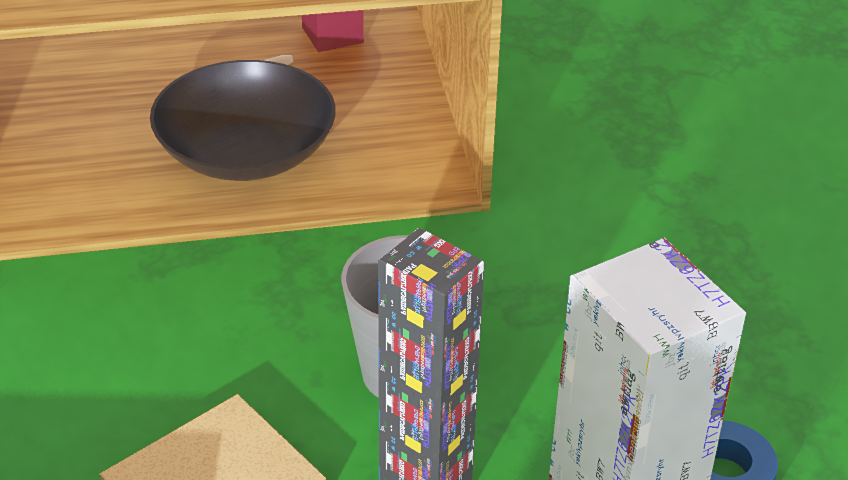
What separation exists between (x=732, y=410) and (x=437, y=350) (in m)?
0.27

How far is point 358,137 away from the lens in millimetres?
1230

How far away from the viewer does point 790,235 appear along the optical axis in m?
1.16

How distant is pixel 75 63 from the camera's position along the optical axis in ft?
4.28

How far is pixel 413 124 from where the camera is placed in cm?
124.5

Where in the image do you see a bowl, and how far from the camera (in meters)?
(243, 118), 1.240 meters

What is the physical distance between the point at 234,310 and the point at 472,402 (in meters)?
0.25

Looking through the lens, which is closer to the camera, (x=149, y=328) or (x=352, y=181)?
(x=149, y=328)

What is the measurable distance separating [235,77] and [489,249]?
26.9cm

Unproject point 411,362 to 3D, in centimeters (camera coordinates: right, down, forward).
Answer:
(-0.7, 7.0, 86.4)

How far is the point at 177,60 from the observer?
1309 millimetres

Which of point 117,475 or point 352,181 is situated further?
point 352,181

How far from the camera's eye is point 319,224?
1152mm

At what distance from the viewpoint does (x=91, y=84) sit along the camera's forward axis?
1280 millimetres

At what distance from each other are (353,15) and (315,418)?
438mm

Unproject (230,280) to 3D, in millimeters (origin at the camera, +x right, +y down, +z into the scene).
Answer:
(-141, 30, 1107)

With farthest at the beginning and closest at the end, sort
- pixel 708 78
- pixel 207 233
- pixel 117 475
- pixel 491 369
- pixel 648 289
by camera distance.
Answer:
pixel 708 78 → pixel 207 233 → pixel 491 369 → pixel 117 475 → pixel 648 289

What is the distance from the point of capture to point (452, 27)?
1.21 meters
